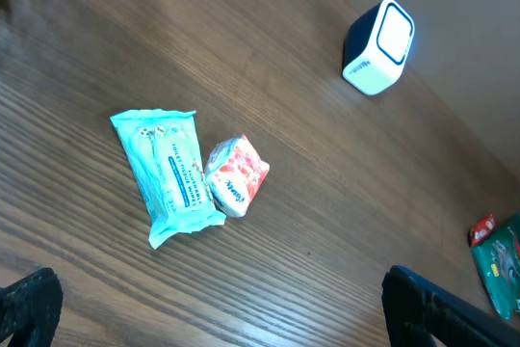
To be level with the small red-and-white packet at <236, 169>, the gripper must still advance 21.4 cm.
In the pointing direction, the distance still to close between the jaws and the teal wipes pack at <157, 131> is 20.2 cm.
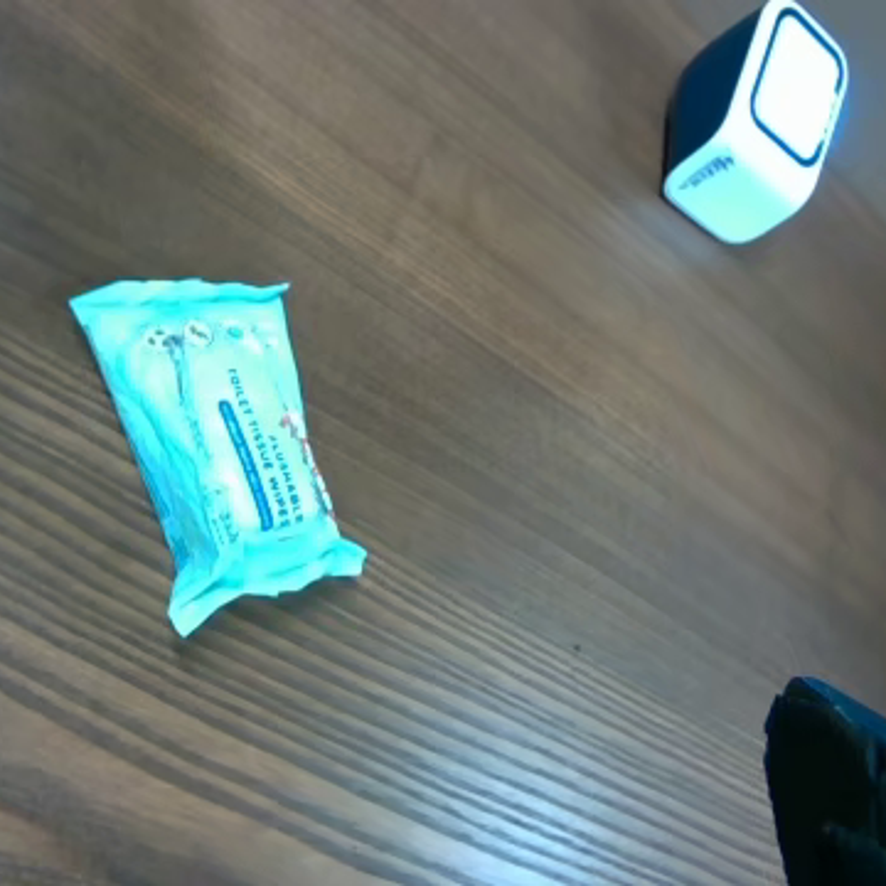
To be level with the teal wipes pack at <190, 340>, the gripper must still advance 20.1 cm.
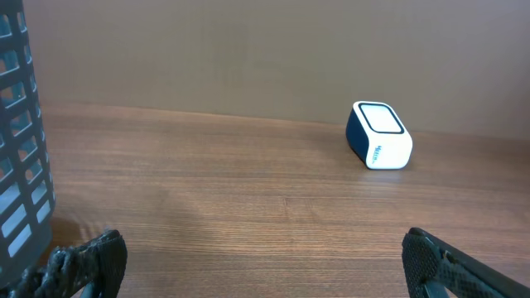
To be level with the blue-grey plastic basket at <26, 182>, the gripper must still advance 11.3 cm.
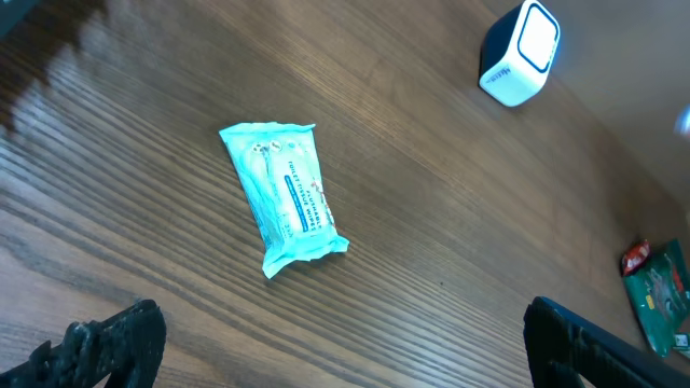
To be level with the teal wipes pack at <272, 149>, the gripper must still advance 20.1 cm.
